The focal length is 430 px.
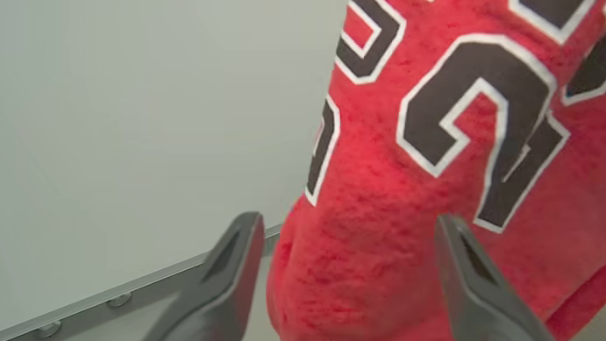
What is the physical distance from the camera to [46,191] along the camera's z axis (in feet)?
1.789

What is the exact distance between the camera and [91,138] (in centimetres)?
54.8

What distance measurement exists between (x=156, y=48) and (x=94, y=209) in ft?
0.754

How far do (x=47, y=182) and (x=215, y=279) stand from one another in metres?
0.545

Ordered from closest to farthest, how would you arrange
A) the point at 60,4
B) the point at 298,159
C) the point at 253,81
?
the point at 60,4, the point at 253,81, the point at 298,159

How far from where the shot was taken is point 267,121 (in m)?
0.672

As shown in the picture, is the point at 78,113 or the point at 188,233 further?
the point at 188,233

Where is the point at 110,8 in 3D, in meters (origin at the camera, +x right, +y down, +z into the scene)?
(-0.210, -0.178, 0.496)

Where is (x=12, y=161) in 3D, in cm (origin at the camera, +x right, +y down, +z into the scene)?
(-33.2, -1.0, 51.1)

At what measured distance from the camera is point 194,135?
619 millimetres

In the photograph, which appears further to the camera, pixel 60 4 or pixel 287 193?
pixel 287 193

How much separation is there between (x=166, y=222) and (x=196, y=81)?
21.8 centimetres

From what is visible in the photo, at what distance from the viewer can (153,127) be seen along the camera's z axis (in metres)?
0.583

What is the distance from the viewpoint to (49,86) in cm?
49.8

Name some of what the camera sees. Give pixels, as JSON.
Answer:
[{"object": "jersey", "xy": [477, 122]}]

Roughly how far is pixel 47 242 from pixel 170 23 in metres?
0.325

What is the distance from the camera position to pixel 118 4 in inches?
19.68

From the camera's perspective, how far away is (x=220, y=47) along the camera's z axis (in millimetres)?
584
